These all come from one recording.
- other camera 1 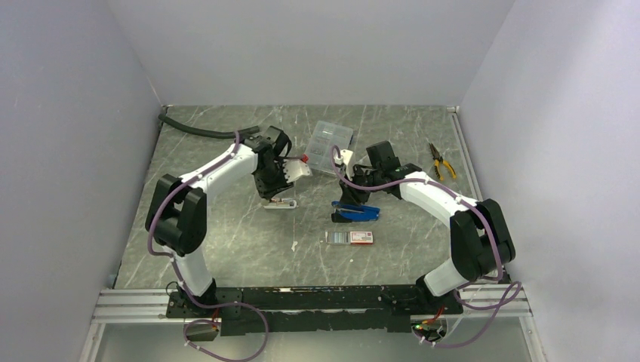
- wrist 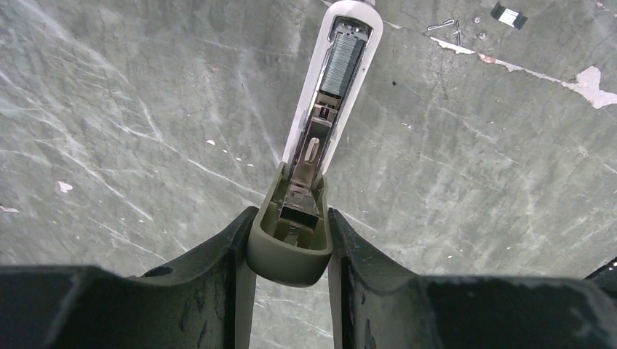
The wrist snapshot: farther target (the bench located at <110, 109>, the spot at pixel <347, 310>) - The bench located at <110, 109>.
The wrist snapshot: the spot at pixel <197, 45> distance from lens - 17.1 centimetres.
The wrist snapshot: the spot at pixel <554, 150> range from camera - 19.3 centimetres.
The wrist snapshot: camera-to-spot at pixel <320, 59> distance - 16.0 centimetres.
